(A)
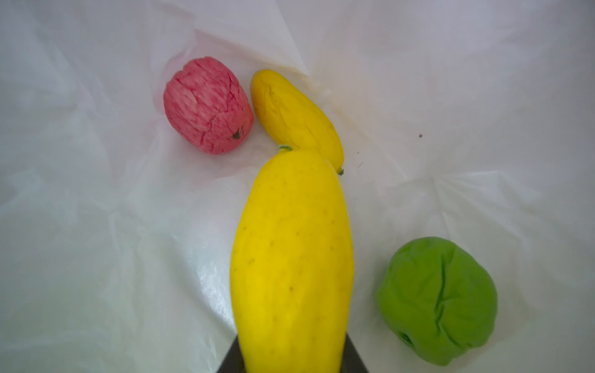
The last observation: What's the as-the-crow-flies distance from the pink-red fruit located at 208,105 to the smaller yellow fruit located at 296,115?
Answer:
The real-world distance between the pink-red fruit located at 208,105 and the smaller yellow fruit located at 296,115 is approximately 7.2 centimeters.
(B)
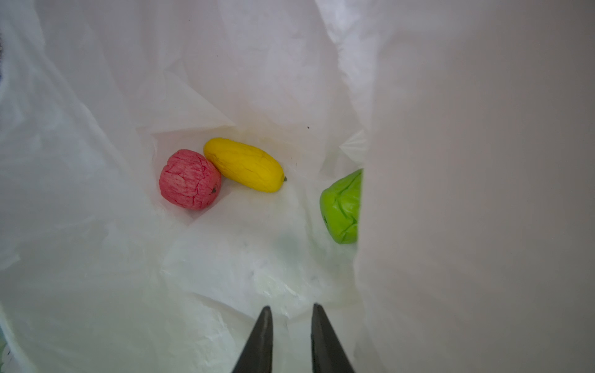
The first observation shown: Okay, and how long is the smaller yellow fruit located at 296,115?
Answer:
Based on the photo, the length of the smaller yellow fruit located at 296,115 is estimated at 11.4 centimeters.
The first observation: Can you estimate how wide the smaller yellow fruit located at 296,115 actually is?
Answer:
Side to side, the width of the smaller yellow fruit located at 296,115 is about 4.7 centimeters.
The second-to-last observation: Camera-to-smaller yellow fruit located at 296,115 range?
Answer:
The smaller yellow fruit located at 296,115 lies at roughly 18.3 centimeters from the camera.
